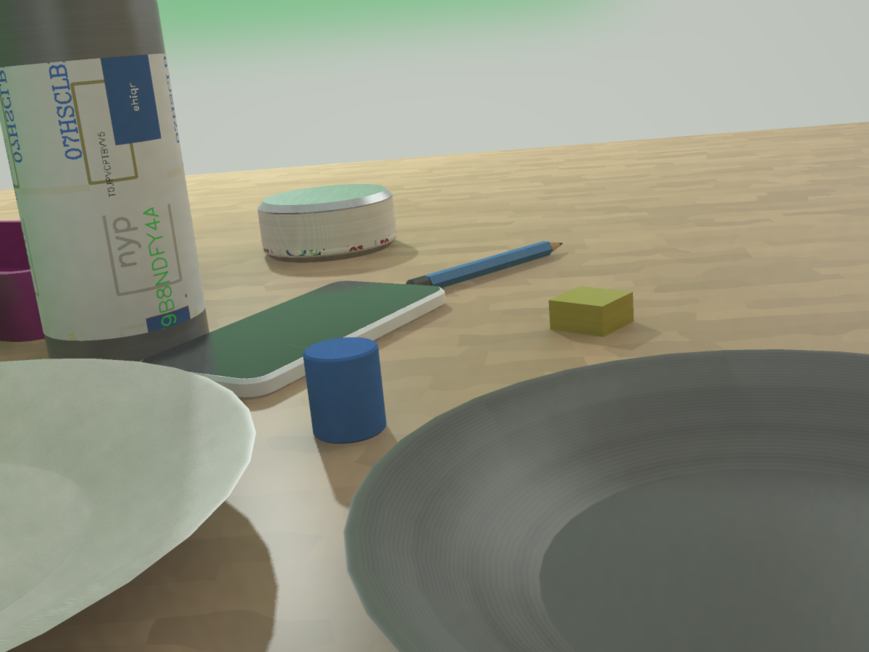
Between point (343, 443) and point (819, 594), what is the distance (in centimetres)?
15.6

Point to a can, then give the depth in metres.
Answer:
(327,222), 0.579 metres

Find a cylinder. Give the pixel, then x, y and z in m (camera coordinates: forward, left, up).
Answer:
(345, 390), at (0.308, 0.028, -0.020)

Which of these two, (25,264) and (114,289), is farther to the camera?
(25,264)

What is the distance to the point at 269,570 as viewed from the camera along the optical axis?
0.240 metres

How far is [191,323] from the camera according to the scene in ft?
1.394

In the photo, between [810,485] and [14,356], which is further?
[14,356]

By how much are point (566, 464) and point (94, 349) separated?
0.229m

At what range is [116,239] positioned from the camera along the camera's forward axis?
0.395 metres

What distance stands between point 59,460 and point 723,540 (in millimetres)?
200

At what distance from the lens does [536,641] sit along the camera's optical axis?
191 mm

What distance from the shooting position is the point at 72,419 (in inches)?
12.72

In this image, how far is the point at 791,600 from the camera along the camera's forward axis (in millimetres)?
202

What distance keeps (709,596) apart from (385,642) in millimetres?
69

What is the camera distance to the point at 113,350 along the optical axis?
0.406 m

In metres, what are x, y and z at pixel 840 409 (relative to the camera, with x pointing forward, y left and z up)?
(0.269, -0.111, -0.023)

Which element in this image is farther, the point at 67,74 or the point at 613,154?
the point at 613,154

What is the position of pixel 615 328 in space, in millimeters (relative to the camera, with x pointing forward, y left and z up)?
(404, -75, -1)

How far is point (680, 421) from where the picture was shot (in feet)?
0.907
